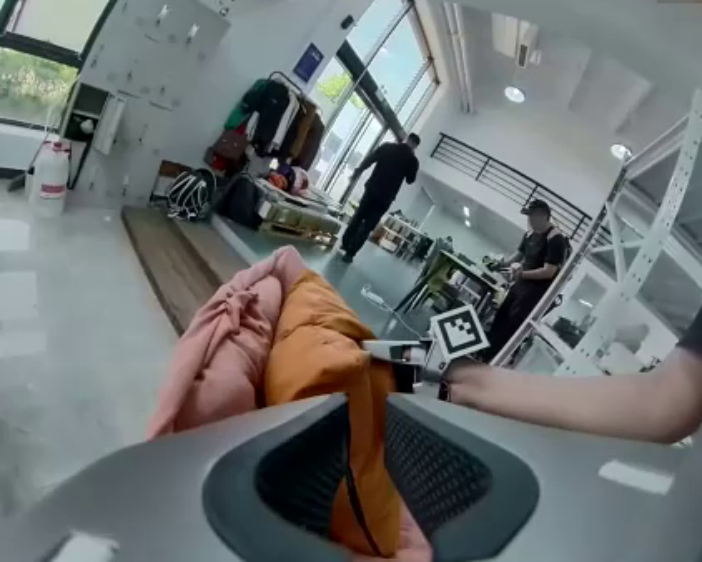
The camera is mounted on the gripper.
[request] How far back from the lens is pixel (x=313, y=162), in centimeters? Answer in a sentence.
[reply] The camera sees pixel (x=313, y=162) at a depth of 320.6 centimeters.
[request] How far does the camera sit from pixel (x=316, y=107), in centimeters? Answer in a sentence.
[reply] In this image, the depth of pixel (x=316, y=107) is roughly 275.8 centimeters.
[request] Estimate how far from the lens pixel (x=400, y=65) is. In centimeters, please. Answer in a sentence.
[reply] The depth of pixel (x=400, y=65) is 402.0 centimeters.
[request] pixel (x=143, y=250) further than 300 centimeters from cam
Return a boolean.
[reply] False
